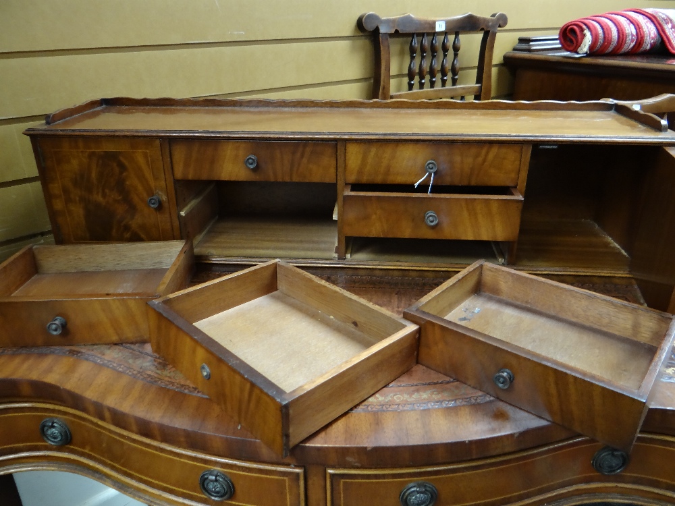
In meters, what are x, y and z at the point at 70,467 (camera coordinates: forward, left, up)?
(0.82, 0.41, -0.33)

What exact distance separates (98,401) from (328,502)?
1.08 ft

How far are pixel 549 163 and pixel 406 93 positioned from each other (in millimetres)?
563

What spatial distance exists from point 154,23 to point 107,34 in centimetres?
13

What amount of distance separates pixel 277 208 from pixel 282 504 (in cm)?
77

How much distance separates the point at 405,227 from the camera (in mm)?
981

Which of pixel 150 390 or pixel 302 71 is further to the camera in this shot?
pixel 302 71

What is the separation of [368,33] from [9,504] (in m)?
1.61

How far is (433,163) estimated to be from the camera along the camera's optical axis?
0.94 m

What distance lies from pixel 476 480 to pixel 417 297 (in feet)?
1.12

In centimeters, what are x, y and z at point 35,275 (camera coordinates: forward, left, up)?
(98, 55, -4)

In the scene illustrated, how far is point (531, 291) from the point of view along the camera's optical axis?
87cm

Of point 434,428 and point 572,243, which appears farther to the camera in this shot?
point 572,243

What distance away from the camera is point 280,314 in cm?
88

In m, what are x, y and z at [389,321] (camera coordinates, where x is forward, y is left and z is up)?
(0.76, -0.07, -0.10)

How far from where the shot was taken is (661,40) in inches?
68.5

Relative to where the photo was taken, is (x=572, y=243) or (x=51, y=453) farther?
(x=572, y=243)

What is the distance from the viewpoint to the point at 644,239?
0.96 metres

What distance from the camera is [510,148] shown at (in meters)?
0.93

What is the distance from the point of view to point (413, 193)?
979 mm

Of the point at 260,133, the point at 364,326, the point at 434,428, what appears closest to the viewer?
the point at 434,428

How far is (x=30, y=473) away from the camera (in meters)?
1.44

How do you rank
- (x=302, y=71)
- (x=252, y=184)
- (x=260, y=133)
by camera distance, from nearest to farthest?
(x=260, y=133)
(x=252, y=184)
(x=302, y=71)
